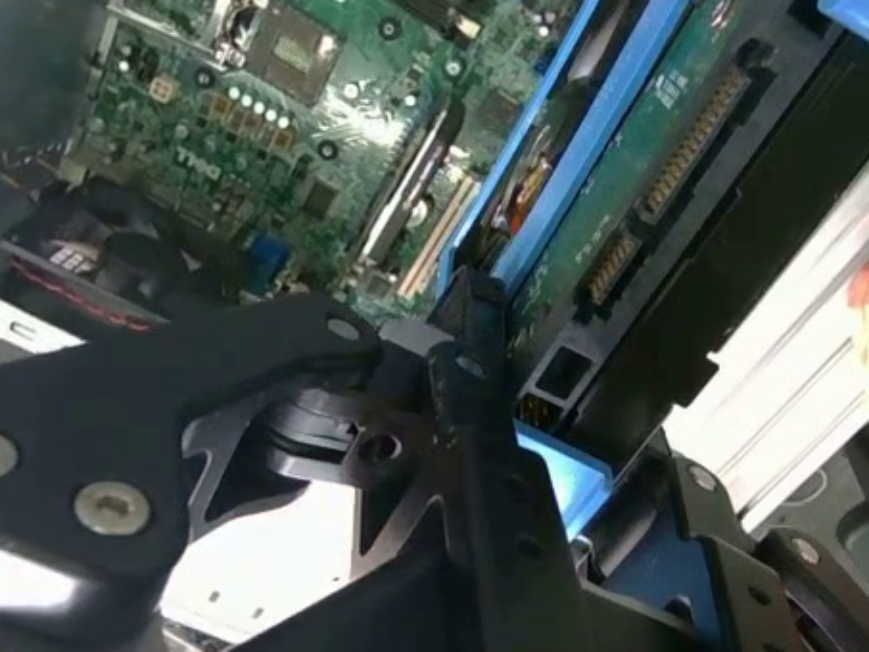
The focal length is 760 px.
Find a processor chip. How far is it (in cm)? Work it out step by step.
Position in the image: (294, 52)
Endpoints: (260, 32), (331, 74)
Size in the image = √((331 - 260)² + (74 - 32)²) = 82 px
Actual size ≈ 4.1 cm
Depth = focal length × actual size / size in the image = 760 × 4.1 / 82 = 38.0 cm
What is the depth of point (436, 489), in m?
0.092
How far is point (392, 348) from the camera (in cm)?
11.6
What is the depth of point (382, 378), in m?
0.114
